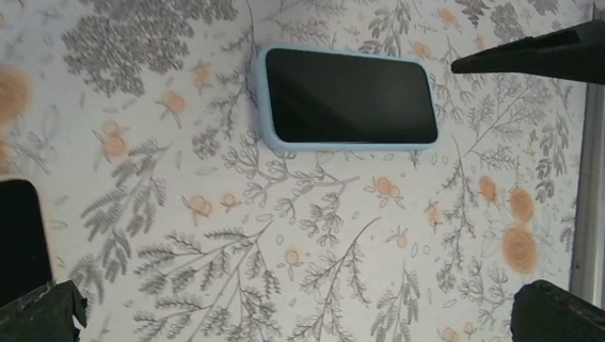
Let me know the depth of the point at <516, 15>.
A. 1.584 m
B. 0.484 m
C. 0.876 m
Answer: B
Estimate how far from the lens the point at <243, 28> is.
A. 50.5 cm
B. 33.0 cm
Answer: B
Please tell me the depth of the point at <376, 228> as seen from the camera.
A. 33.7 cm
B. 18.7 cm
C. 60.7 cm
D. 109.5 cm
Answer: A
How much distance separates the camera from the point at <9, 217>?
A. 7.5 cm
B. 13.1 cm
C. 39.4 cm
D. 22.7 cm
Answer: D
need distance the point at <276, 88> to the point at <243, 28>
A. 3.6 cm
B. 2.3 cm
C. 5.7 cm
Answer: C
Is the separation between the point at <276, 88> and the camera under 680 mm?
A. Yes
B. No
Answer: A
